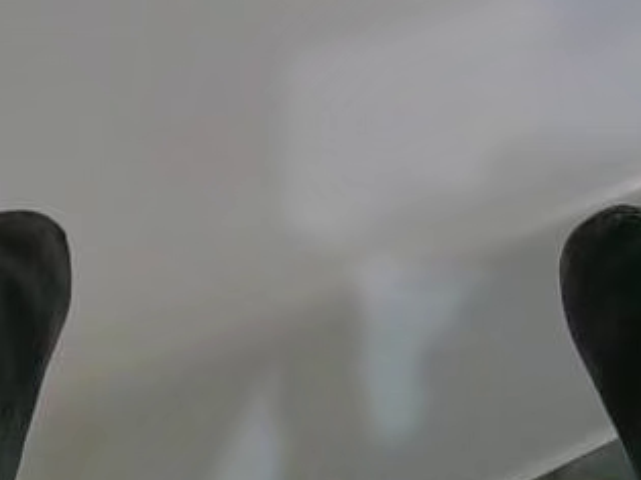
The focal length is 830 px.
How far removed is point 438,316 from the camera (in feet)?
0.898

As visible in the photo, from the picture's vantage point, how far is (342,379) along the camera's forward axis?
0.836ft

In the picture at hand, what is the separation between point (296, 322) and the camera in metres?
0.266

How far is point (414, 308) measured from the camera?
27.5 centimetres

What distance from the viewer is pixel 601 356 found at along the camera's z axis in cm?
9.5

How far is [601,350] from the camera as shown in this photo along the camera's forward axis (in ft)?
0.311

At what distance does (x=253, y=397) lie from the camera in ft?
0.810

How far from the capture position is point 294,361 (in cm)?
25.7

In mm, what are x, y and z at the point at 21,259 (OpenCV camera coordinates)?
(-32, 2, 86)

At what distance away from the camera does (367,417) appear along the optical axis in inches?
9.73
